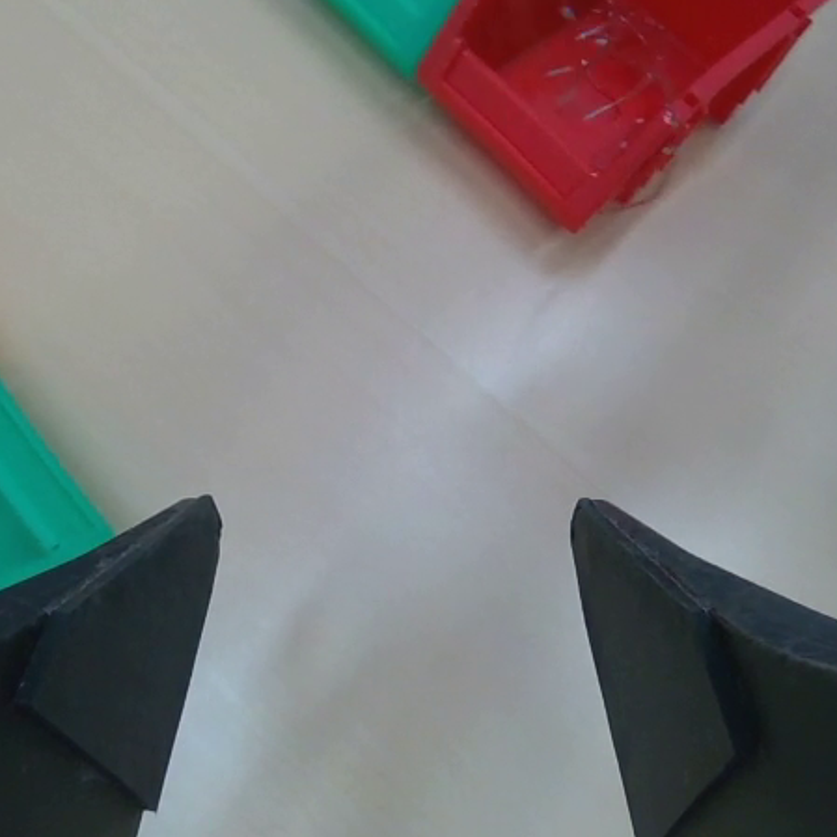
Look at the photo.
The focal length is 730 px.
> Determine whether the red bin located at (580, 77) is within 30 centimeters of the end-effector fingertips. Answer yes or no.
No.
